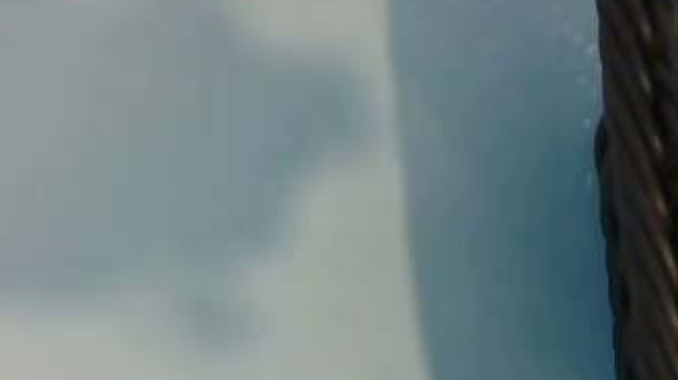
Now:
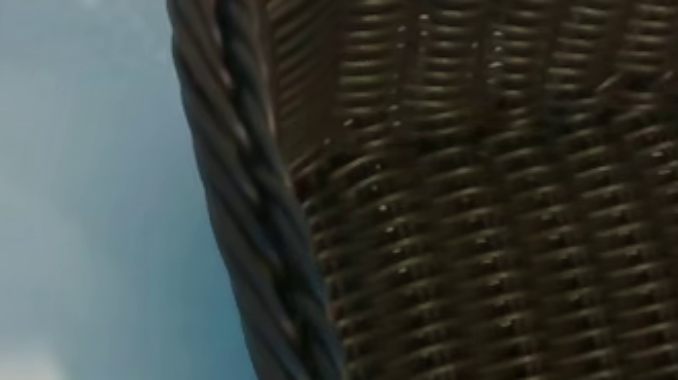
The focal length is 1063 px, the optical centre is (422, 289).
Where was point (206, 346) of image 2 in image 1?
[536, 247]
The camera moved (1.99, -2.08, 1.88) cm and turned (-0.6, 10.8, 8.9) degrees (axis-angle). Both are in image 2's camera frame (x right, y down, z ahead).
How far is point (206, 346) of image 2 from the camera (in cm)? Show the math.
In image 1: (536, 247)
Lens distortion: small
With the camera's turn undone = (536, 247) rotated by (0.6, -10.8, -8.9) degrees = (327, 234)
Shift in x = 327 - 206 = 121 px
Pixels from centre = 327 - 422 = -95 px
Depth = (focal length × move right - pixels from centre × move ahead) / shift = (1063 × 1.99 - (-95) × 1.88) / 121 = (2115.37 - (-178.6)) / 121 = 2293.97 / 121 = 19.0 cm
